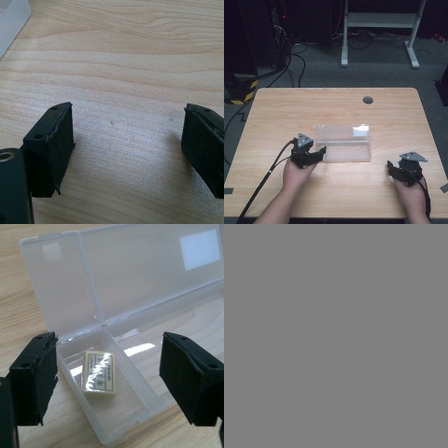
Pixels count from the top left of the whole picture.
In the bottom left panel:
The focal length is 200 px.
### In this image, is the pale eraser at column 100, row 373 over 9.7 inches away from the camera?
no

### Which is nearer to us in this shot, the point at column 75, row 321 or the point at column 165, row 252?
the point at column 75, row 321

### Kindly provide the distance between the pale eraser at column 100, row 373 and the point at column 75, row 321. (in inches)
1.7 inches

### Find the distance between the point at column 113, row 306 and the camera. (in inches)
6.5 inches

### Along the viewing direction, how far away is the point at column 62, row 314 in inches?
5.6 inches

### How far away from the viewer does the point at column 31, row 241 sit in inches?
4.9 inches

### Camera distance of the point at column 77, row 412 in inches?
5.4 inches

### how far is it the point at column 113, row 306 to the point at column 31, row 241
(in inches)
3.0 inches

